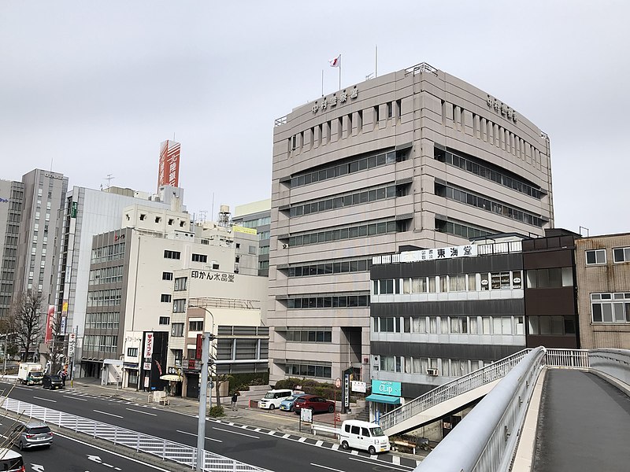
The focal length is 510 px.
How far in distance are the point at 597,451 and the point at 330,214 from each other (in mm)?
66271

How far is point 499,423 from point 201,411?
2634cm

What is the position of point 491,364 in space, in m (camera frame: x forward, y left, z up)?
(34.16, -11.86, -8.63)

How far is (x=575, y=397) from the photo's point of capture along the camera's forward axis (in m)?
15.0

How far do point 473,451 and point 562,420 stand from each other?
359 inches

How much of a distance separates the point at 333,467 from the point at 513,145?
62855 millimetres

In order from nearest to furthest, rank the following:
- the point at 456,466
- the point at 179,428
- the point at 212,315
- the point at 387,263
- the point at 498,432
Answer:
the point at 456,466
the point at 498,432
the point at 179,428
the point at 387,263
the point at 212,315

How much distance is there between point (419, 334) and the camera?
5100cm

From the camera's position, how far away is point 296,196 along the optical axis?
79.3 m

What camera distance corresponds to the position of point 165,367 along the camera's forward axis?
74875 millimetres

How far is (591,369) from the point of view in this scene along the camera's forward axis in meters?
28.8

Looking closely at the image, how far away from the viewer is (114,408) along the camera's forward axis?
55.8 meters

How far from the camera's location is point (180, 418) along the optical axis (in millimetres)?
51125

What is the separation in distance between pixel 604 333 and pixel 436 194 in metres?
28.3

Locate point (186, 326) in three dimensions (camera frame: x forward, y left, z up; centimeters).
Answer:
(7356, 1860, -1302)

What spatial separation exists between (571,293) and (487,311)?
23.5 ft

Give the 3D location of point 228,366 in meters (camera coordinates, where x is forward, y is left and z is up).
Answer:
(70.69, 11.97, -18.20)

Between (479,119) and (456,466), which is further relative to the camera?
(479,119)

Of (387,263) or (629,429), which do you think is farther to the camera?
(387,263)

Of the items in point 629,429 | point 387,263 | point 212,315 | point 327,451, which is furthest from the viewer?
point 212,315

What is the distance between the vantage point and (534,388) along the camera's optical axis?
684 inches

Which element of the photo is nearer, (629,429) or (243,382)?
(629,429)

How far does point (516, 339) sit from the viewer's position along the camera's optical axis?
44.8 m
